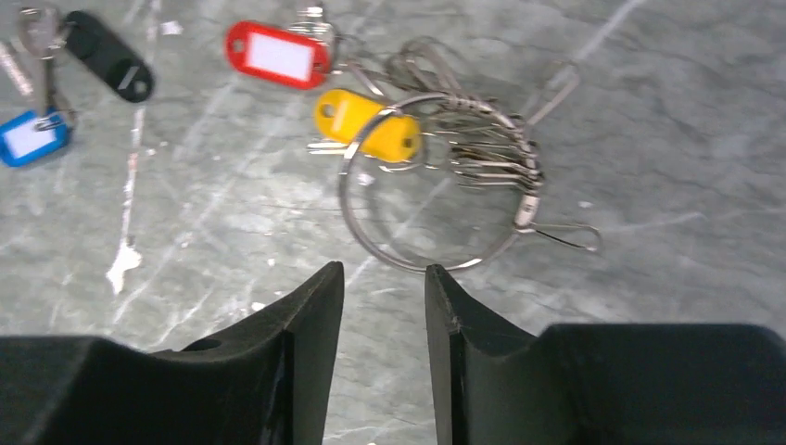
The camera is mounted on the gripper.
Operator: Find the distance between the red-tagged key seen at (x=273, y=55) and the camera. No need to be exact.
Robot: roughly 17 cm
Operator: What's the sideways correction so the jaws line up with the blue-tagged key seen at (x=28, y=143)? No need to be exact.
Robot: left by 19 cm
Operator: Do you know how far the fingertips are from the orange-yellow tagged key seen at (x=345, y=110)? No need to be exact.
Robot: roughly 7 cm
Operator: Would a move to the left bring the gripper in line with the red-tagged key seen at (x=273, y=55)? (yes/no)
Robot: yes
